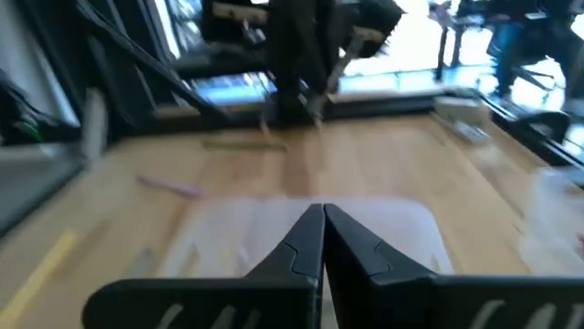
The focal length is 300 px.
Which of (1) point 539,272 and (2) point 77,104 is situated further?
(2) point 77,104

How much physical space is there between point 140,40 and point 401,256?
3390mm

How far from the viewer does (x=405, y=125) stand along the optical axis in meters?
0.546

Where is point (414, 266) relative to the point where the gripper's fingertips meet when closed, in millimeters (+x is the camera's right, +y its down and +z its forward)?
(15, 3, -46)

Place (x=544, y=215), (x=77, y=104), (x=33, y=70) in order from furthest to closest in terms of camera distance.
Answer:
(x=33, y=70) > (x=77, y=104) > (x=544, y=215)

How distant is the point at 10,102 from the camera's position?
0.598 m

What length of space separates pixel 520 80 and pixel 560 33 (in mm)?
571

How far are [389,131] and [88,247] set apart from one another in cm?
48.3

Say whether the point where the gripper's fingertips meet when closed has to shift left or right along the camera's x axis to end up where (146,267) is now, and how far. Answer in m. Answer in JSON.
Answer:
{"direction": "left", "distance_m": 0.172}

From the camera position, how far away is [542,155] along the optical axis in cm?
41.6

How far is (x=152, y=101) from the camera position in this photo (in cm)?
67.7

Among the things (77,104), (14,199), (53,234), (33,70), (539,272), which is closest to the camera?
(539,272)

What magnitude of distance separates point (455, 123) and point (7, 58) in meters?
3.145

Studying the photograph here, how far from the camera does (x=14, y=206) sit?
0.434 m

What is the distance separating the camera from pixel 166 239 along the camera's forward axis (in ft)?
1.149

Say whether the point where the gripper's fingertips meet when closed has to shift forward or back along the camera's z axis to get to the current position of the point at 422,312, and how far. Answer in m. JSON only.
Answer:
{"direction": "back", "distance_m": 0.071}

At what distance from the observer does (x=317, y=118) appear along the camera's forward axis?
57.3 cm

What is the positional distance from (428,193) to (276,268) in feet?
1.187

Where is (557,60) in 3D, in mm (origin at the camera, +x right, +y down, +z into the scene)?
(2225, -899, 2496)

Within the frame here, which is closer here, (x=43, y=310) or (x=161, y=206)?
(x=43, y=310)

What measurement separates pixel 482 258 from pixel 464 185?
12.4 centimetres

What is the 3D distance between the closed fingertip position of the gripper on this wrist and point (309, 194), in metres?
0.292

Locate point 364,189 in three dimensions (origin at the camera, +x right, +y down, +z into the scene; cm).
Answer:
(9.1, 3.1, 39.7)

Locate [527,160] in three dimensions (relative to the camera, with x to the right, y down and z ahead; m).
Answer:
(0.329, -0.008, 0.416)

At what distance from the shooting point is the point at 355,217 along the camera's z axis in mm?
353

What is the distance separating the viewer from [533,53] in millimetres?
2486

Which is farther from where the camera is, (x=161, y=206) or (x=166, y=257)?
(x=161, y=206)
